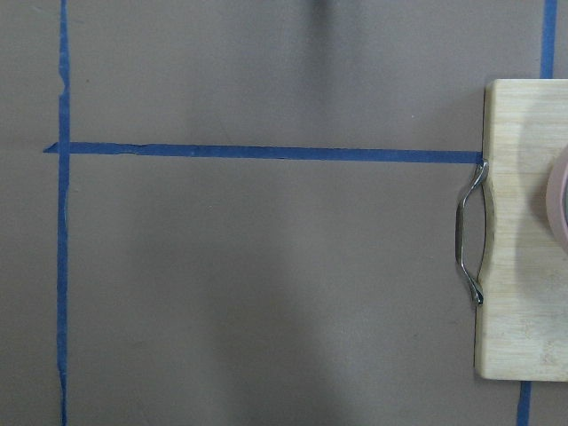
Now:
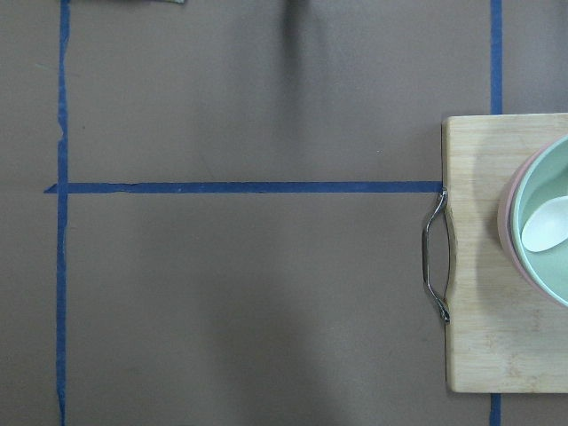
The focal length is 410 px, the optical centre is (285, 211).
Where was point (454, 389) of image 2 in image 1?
[483, 375]
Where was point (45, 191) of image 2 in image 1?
[45, 150]
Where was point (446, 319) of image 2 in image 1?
[479, 302]
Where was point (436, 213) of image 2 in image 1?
[474, 186]
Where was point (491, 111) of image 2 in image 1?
[540, 75]
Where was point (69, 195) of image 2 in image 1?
[71, 156]
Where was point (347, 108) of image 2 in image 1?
[380, 67]
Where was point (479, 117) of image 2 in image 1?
[529, 81]
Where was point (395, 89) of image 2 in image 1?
[435, 47]
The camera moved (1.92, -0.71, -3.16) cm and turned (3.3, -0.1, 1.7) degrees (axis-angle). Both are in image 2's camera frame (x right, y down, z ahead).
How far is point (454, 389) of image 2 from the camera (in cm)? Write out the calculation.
Match in image 1: (483, 375)
Lens distortion: small
Corrected for the turn = (483, 375) rotated by (-3.3, 0.1, -1.7) degrees = (494, 397)
Parallax in x = 494 - 454 = 40 px
Pixels from centre = 494 - 285 = 209 px
Depth = (focal length * move right - pixels from centre * move ahead) / parallax = (410 * 1.92 - 209 * (-3.16)) / 40 = (787.2 - (-660.44)) / 40 = 1447.64 / 40 = 36.2 cm
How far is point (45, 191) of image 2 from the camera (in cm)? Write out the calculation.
Match in image 1: (45, 150)
Lens distortion: small
Corrected for the turn = (45, 150) rotated by (-3.3, 0.1, -1.7) degrees = (46, 181)
Parallax in y = 181 - 191 = -10 px
Pixels from centre = 181 - 211 = -30 px
Depth = (focal length * move down - pixels from centre * move ahead) / parallax = (410 * (-0.71) - (-30) * (-3.16)) / (-10) = (-291.1 - 94.8) / (-10) = -385.9 / (-10) = 38.6 cm
